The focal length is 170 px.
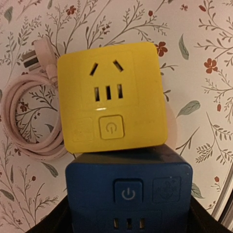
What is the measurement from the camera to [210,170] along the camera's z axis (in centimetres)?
16.7

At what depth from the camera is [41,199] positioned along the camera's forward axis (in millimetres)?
192

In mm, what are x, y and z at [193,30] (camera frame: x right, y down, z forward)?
(89, -101, 162)

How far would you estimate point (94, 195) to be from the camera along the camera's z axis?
0.227 feet

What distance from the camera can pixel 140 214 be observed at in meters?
0.067

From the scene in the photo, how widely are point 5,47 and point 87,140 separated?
0.209m

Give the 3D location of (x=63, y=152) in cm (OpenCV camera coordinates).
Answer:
(-6.1, 4.2, 18.3)

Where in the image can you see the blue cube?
(128,190)

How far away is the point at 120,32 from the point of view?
17.2 cm

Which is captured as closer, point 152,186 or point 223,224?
point 152,186

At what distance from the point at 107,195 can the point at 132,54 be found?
73 millimetres

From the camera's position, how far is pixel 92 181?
6.9 centimetres

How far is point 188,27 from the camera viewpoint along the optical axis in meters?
0.163

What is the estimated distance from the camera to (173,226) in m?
0.066

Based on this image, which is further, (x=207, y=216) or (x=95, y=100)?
(x=95, y=100)

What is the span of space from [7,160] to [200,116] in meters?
0.257

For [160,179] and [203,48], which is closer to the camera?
[160,179]
